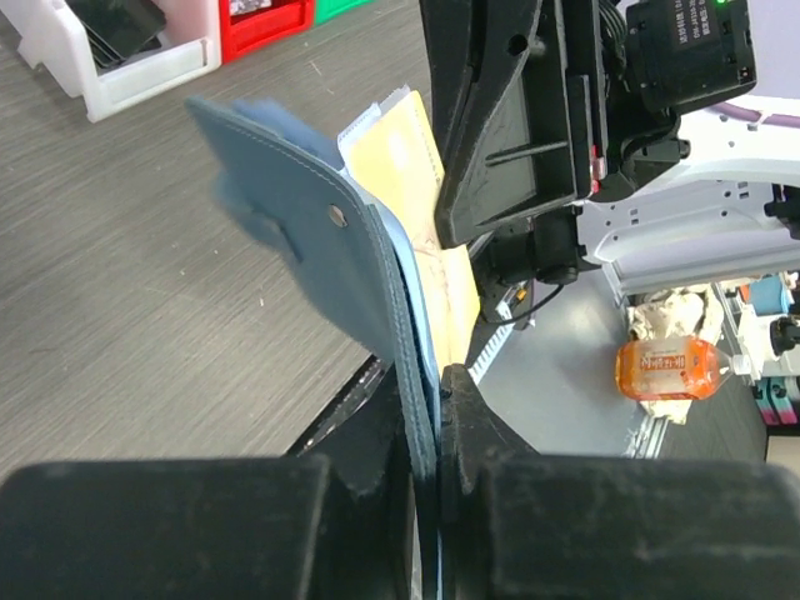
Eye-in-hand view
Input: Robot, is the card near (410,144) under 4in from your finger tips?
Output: Yes
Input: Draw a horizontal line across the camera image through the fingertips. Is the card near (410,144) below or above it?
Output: Above
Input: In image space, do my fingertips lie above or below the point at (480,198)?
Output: Below
